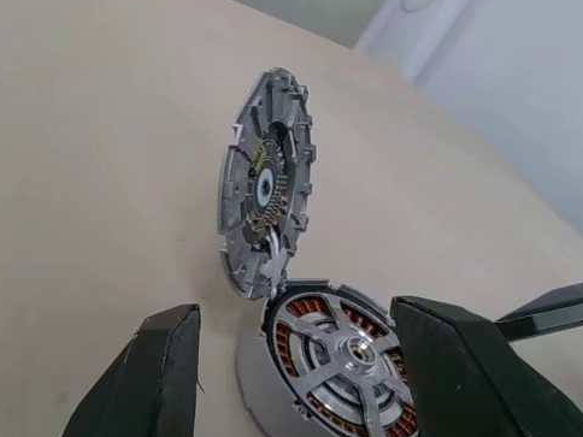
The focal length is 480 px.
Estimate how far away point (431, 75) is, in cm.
98.8
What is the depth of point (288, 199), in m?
0.200
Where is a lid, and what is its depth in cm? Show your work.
Pixel: (265, 187)
Opposite edges: (250, 299), (281, 68)
Span in pixels = √((281 - 250)² + (299 - 68)²) = 233 px
Actual span ≈ 8.4 cm
Distance = focal length × actual span / span in pixels = 480 × 8.4 / 233 = 17.3 cm
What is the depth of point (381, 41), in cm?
103.5
